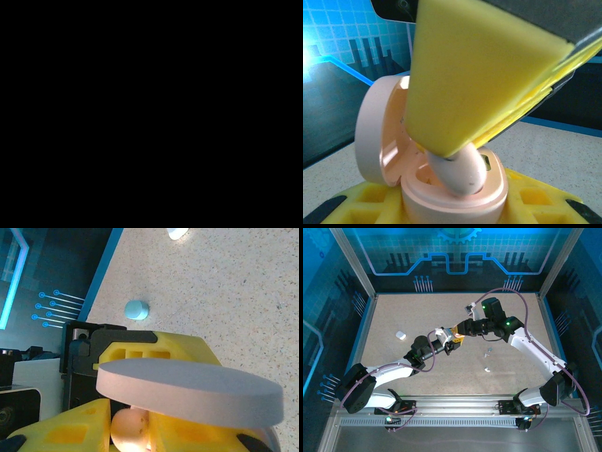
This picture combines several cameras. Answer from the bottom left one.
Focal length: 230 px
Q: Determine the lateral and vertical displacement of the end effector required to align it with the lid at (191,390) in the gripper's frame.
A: Roughly 1.5 centimetres to the right and 3.2 centimetres up.
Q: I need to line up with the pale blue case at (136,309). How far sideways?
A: 1.9 centimetres to the right, more or less.
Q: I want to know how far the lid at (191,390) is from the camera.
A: Roughly 5.8 centimetres.
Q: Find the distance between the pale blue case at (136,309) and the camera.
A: That's 49.5 centimetres.
